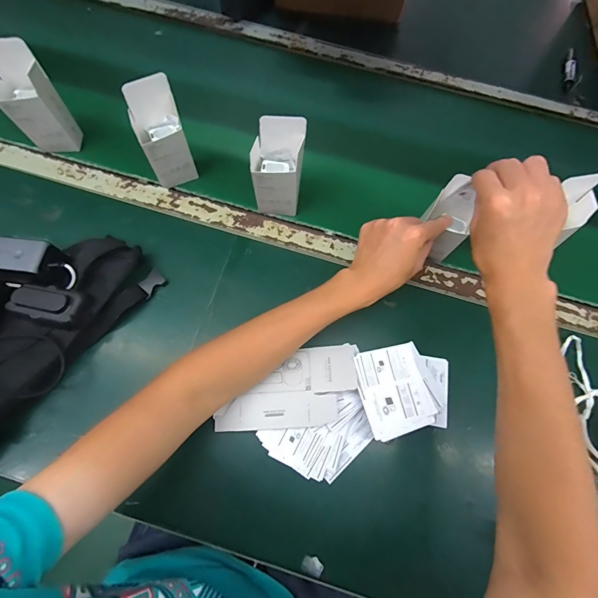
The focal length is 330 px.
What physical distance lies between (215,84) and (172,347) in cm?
52.4

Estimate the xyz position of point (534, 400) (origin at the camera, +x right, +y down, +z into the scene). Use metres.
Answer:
(0.204, 0.087, 0.286)

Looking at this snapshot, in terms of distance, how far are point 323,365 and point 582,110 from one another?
72.1 centimetres

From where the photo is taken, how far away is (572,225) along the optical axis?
44.6 cm

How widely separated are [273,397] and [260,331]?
98mm

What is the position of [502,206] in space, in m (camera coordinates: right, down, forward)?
(0.196, -0.089, 0.318)

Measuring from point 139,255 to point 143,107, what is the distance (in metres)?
0.200

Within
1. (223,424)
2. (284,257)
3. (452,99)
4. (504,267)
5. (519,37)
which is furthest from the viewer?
(519,37)

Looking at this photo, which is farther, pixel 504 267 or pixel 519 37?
pixel 519 37

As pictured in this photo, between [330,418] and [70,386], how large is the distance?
0.344 m

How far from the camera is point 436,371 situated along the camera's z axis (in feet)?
1.532

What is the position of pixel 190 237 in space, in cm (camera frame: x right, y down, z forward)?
(-16.9, -9.5, 51.5)

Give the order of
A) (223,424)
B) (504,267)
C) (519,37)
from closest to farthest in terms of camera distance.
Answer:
(504,267) → (223,424) → (519,37)

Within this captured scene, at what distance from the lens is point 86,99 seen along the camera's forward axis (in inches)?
23.00

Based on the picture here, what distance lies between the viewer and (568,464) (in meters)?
0.252

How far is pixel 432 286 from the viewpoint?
20.09 inches

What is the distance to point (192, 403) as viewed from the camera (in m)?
0.354

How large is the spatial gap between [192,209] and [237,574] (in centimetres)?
53.5

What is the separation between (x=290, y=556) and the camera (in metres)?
0.452

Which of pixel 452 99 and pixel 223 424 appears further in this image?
pixel 452 99

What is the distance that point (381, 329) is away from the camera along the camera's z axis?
48.5 centimetres

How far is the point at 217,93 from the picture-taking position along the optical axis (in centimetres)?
64.4

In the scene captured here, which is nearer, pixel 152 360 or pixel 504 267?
pixel 504 267
